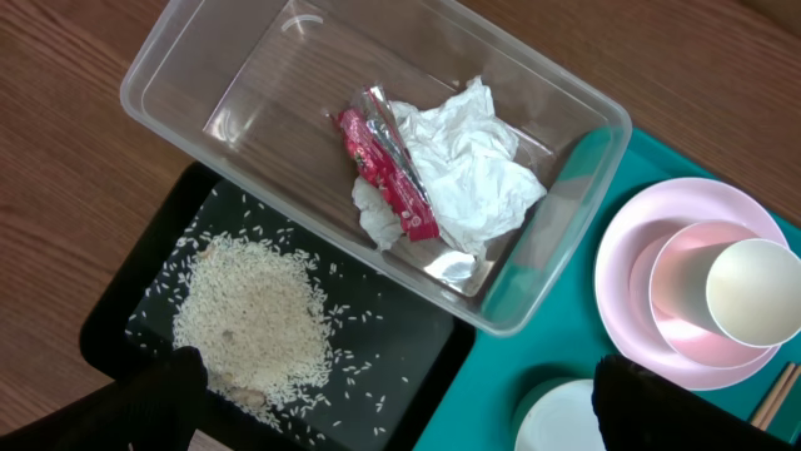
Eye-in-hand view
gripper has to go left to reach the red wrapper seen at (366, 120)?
Yes.
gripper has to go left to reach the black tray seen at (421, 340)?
No.
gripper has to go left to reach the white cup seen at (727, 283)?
No.
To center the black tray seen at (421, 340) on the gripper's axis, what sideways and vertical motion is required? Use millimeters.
17 to the right and 179 down
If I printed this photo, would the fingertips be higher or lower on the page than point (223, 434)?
Higher.
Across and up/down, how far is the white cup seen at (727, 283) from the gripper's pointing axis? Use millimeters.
231 to the right and 89 down
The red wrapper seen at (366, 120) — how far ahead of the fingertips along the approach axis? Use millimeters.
256
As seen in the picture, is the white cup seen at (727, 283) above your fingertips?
Yes.
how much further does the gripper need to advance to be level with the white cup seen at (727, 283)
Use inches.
6.6
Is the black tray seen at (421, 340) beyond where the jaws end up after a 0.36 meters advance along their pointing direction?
No.
